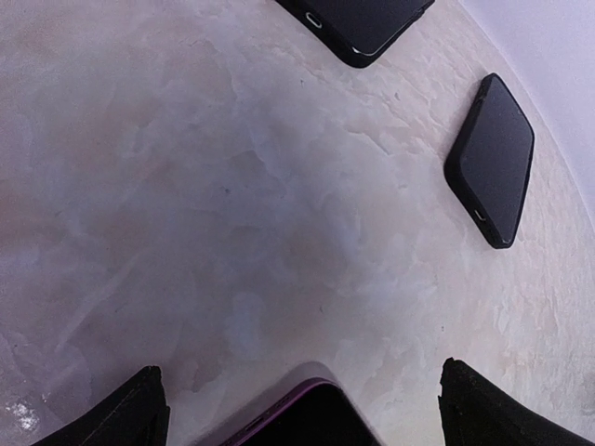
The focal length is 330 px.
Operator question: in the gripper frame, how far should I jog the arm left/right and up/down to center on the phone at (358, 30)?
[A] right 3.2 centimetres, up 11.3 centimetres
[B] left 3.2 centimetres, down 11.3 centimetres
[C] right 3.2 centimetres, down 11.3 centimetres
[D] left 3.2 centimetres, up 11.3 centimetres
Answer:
[A]
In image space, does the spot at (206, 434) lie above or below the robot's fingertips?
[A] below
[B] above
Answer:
[A]
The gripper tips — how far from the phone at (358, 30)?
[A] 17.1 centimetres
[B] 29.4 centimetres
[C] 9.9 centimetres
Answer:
[A]
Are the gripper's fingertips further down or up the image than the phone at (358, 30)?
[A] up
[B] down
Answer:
[B]
